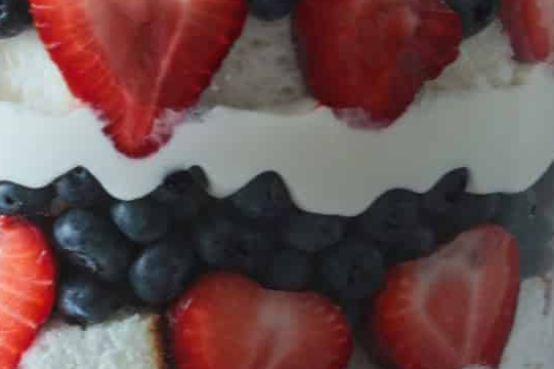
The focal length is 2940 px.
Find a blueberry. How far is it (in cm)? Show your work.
Location: (92, 243)
Endpoints: (58, 217), (126, 268)
Size in the image = √((126 − 58)² + (268 − 217)²) = 85 px
Actual size ≈ 1.7 cm
Distance from the camera = focal length × actual size ÷ size in the image = 2940 × 1.7 ÷ 85 = 58.8 cm
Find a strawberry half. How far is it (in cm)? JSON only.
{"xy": [136, 32], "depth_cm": 57.7}
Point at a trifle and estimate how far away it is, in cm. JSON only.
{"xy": [134, 125], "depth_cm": 57.9}
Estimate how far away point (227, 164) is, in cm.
58.5
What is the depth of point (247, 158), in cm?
58.5
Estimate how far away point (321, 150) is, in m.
0.589
